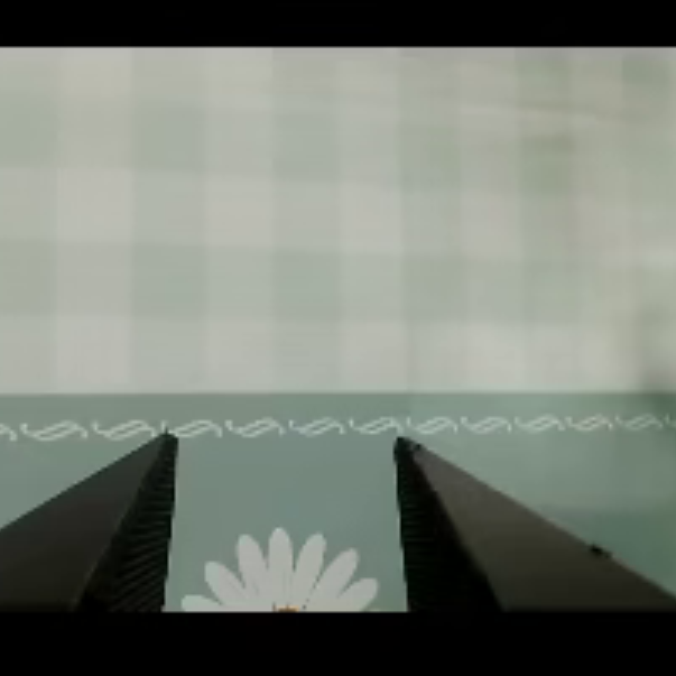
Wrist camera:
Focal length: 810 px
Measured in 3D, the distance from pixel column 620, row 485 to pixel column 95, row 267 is 33.7 cm.
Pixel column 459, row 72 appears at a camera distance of 50.0 cm.
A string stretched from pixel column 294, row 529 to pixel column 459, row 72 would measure 29.1 cm.
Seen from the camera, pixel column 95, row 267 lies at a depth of 42.3 cm.
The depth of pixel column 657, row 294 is 52.6 cm.
